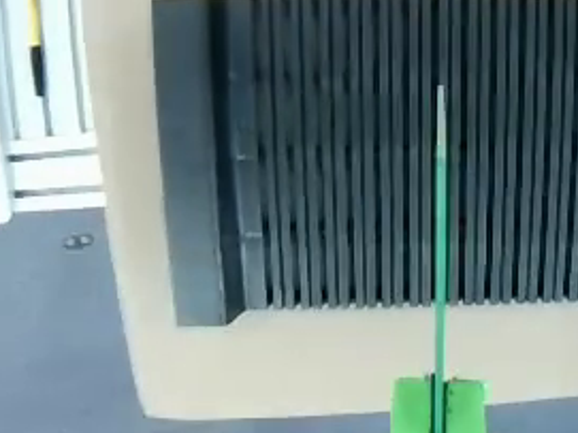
the depth at the spot at pixel (384,425) in centimetres? Return JSON.
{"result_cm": 150.7}
What distance is there between the spot at pixel (248,423) and the long black slotted rack near (564,156) in centimetres? Return JSON.
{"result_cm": 122.6}
How far does the spot at pixel (382,77) sit from the spot at pixel (344,18) in centimetres? Return JSON.
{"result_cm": 3.8}
